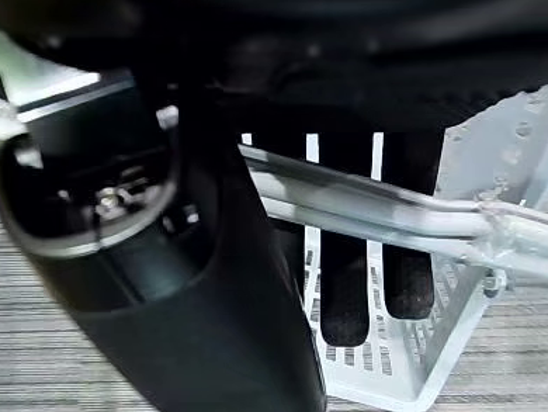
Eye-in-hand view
Q1. Depth-wise, how much farther is pixel (x=516, y=269) than pixel (x=305, y=325), in mm? Number only.
A1. 21

Q2. Is pixel (x=382, y=124) or is pixel (x=240, y=69) the farther one from the camera?
A2. pixel (x=382, y=124)

Q3. in the picture how much farther away pixel (x=65, y=377) is than pixel (x=481, y=235)
In mm, please. Number only.
A3. 543

